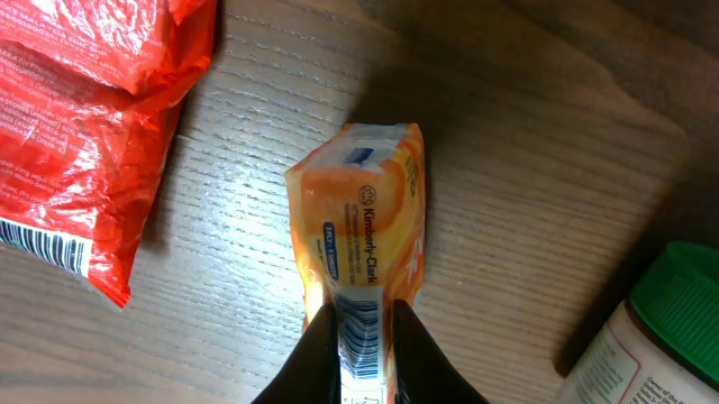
[request] Someone meant to say 'the right one' of the jar at pixel (x=647, y=364) and the red pouch at pixel (x=85, y=132), as the camera sees them, but said 'the left one' by mistake. Which did they intend, the red pouch at pixel (x=85, y=132) or the jar at pixel (x=647, y=364)?
[reply] The jar
[request] If the gripper pulled the jar at pixel (x=647, y=364) sideways toward itself, which way would the jar at pixel (x=647, y=364) slide, right or left, from the camera's view?
[reply] Left
[request] If one arm comes in from the left edge of the photo and another from the right, which arm is nearer to the red pouch at pixel (x=85, y=132), left or right?
[reply] Left
